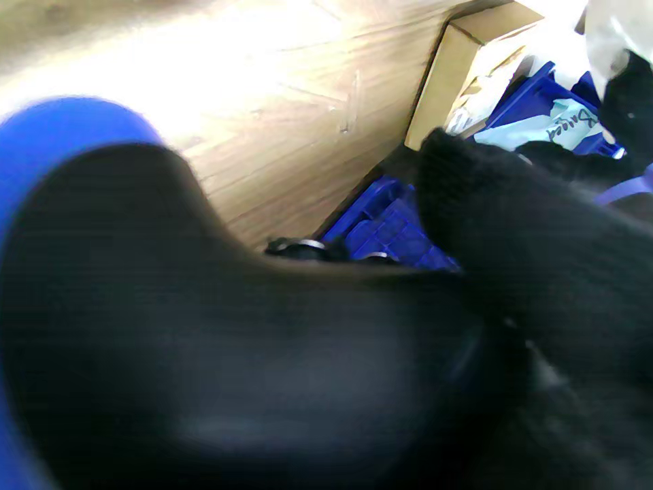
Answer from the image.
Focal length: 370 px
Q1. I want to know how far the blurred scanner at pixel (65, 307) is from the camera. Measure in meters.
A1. 0.052 meters

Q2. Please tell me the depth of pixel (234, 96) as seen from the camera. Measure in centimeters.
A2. 17.9 centimeters

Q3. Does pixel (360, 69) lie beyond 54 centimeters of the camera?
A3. no

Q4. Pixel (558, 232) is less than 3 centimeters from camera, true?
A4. no

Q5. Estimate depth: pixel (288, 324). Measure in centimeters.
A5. 5.4 centimeters

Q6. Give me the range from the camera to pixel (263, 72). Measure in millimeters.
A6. 180 millimeters

